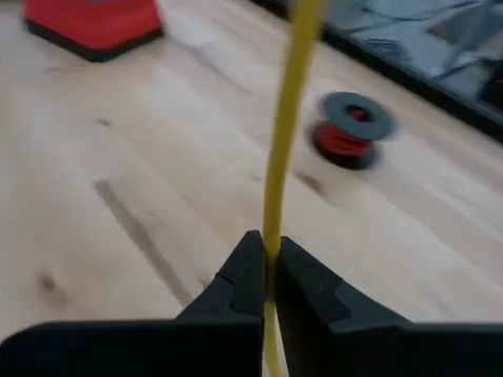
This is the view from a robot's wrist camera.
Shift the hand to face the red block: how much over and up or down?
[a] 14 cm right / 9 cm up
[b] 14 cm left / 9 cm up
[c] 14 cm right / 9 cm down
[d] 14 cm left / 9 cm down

[b]

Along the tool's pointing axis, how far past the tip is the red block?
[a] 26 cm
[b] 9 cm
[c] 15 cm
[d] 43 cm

[a]

